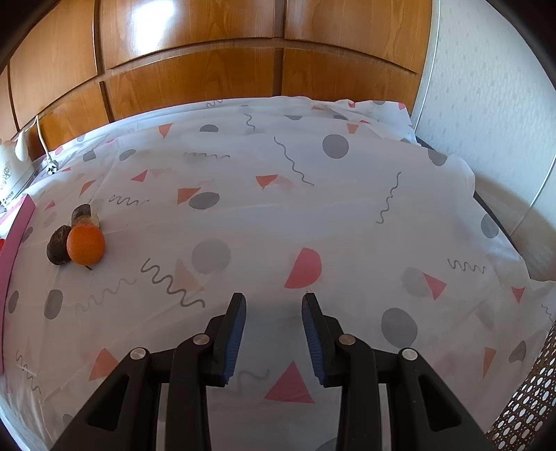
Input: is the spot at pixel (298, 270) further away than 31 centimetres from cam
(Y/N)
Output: N
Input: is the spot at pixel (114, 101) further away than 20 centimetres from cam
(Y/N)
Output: Y
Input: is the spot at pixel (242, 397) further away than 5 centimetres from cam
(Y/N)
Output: Y
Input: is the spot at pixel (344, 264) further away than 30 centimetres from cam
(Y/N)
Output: N
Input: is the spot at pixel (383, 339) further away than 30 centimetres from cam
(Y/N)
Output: N
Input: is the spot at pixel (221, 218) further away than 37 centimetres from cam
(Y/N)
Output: N
